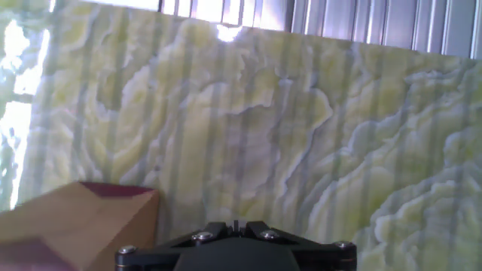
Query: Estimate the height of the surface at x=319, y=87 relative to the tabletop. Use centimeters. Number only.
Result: 0.0
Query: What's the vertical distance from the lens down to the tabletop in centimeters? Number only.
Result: 41.8
